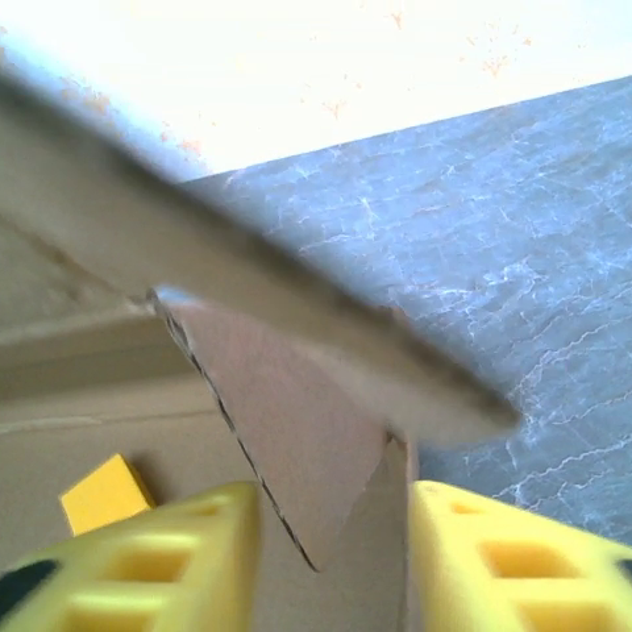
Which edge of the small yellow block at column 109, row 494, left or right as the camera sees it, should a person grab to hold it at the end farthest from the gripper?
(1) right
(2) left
(2)
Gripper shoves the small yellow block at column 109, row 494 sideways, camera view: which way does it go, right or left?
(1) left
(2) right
(1)
